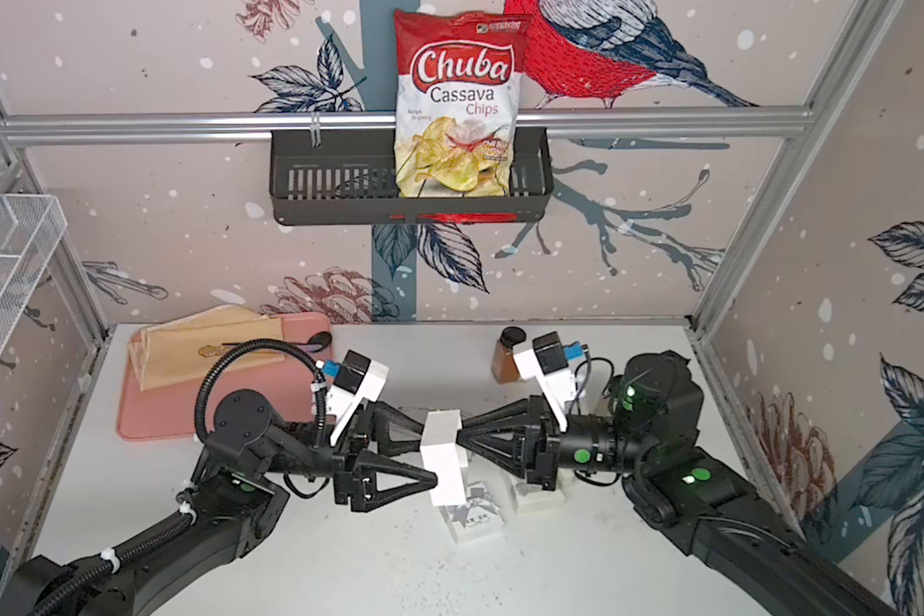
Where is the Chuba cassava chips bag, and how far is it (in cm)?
(458, 80), 84.3 cm
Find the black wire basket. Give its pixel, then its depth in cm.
(314, 182), 107.7 cm
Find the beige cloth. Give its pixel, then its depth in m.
(185, 346), 1.195 m
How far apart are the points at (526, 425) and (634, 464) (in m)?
0.104
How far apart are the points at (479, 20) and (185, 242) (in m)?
0.595
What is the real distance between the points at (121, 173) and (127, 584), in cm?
75.9
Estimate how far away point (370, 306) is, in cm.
125.3
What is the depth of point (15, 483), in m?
1.016
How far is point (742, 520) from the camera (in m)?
0.536
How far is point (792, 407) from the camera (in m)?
1.015
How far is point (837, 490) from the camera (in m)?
0.919
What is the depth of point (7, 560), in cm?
97.8
